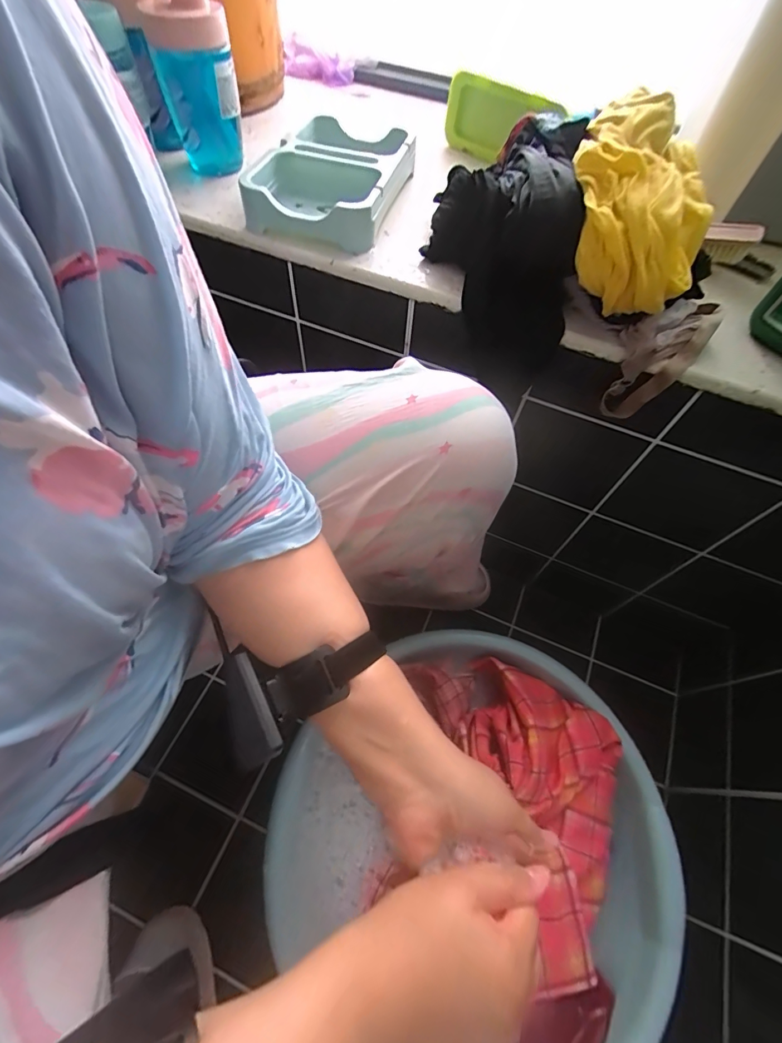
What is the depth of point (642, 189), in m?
0.32
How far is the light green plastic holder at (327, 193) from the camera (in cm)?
50.3
